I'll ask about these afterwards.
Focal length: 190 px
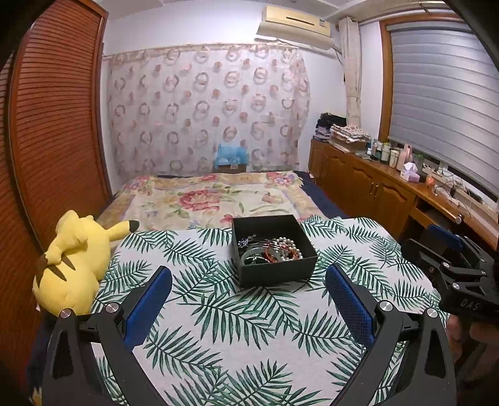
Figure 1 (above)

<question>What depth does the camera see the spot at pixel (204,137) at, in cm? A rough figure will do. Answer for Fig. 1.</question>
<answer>That's 196 cm.</answer>
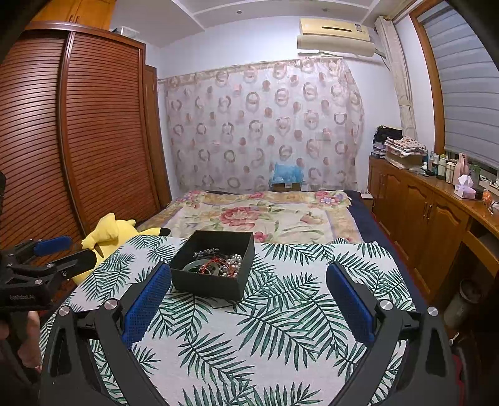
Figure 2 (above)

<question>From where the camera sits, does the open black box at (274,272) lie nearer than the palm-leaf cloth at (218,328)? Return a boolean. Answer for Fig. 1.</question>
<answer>False</answer>
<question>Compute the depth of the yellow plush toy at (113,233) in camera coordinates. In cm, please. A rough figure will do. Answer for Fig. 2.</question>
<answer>65 cm, roughly.</answer>
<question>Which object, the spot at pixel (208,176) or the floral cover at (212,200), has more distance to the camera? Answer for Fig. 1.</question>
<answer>The spot at pixel (208,176) is further.</answer>
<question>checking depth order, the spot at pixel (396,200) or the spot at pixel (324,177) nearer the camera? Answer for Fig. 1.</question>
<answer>That's the spot at pixel (396,200).</answer>
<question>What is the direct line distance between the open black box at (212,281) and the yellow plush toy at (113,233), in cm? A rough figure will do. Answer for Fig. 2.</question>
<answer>Roughly 64 cm in a straight line.</answer>
